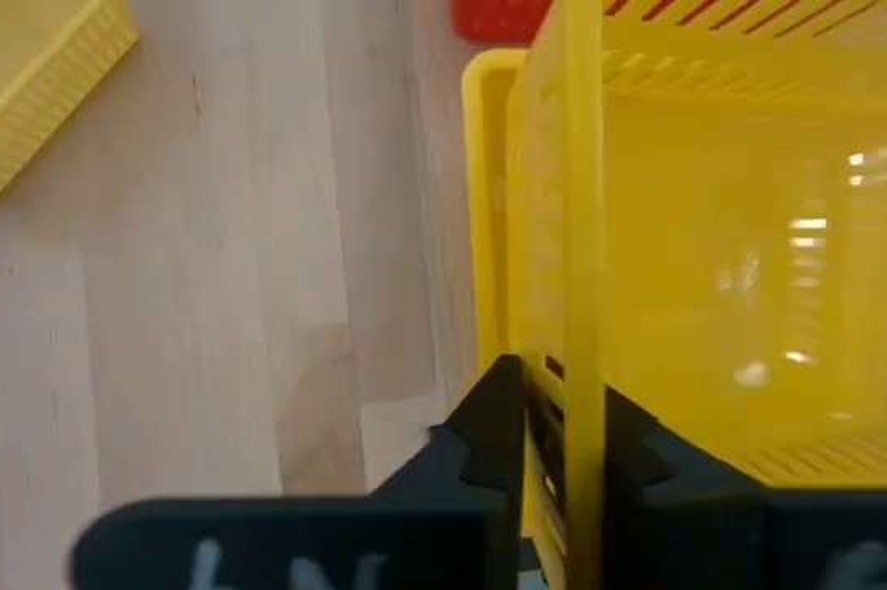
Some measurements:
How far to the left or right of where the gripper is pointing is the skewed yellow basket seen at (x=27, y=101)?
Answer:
Left: 0.231 m
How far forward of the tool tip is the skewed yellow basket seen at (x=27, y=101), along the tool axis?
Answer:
0.178 m
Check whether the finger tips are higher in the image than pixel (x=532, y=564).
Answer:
Yes
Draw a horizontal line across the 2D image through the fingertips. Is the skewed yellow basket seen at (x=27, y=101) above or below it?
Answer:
Above
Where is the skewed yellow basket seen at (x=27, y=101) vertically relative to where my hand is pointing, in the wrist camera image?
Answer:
Up: 0.054 m
